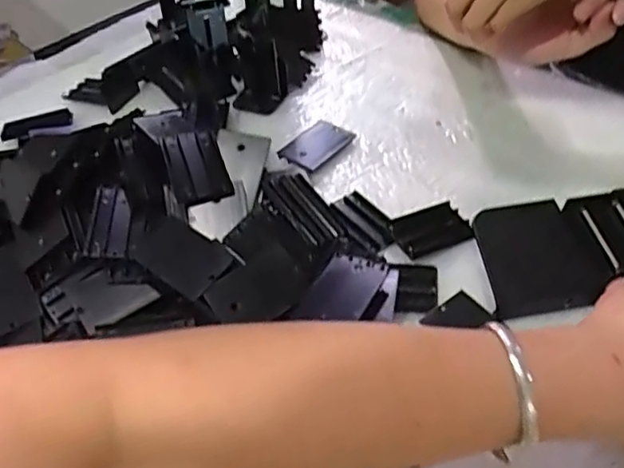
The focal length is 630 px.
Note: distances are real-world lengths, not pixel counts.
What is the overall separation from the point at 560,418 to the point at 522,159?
0.26 metres

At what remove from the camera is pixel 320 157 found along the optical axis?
1.585 feet

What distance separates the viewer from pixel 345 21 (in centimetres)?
62.4

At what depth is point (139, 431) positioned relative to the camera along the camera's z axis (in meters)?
0.20

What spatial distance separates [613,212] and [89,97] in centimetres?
42.5

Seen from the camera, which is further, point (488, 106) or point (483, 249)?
point (488, 106)

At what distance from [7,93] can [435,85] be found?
38.2 cm

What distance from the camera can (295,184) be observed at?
415 millimetres

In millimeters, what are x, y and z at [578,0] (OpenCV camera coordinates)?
(177, -155, 420)

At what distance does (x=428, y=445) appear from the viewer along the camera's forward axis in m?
0.24

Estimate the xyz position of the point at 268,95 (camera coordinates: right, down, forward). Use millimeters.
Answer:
(-37, -116, 531)

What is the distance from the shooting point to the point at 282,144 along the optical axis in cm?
49.4

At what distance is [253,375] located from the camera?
21.5 cm

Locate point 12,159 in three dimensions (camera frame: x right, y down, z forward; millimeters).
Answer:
(-209, -52, 441)

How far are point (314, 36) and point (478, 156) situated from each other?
212 mm

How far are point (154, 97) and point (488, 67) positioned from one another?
0.30m

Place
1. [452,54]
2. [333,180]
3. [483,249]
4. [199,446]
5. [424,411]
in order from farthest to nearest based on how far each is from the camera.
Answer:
[452,54]
[333,180]
[483,249]
[424,411]
[199,446]

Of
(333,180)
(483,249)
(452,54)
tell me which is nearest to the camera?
(483,249)

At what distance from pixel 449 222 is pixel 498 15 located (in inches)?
5.58

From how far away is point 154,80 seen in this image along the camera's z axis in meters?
0.57

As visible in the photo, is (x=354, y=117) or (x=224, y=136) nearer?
(x=224, y=136)

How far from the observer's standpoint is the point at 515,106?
1.681 ft

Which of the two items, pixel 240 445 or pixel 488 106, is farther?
pixel 488 106
